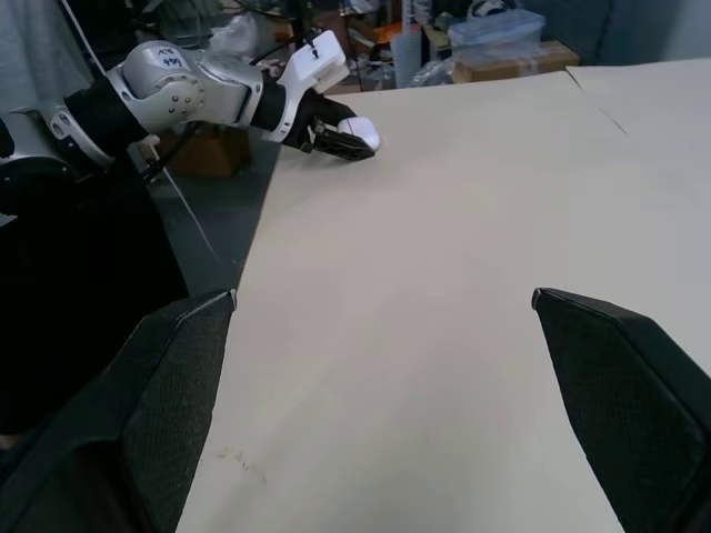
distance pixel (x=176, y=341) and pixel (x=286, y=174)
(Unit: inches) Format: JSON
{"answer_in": 18.9}
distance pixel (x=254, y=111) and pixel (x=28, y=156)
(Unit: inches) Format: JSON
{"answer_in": 7.7}
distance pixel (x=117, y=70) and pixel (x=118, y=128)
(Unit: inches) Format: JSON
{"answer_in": 2.0}
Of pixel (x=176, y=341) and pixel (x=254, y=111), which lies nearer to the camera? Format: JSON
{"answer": "pixel (x=176, y=341)"}
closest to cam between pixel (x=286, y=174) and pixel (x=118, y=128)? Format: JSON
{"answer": "pixel (x=118, y=128)"}
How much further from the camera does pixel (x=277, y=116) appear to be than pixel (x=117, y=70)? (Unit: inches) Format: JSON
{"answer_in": 2.8}
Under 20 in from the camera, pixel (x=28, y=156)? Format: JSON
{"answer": true}
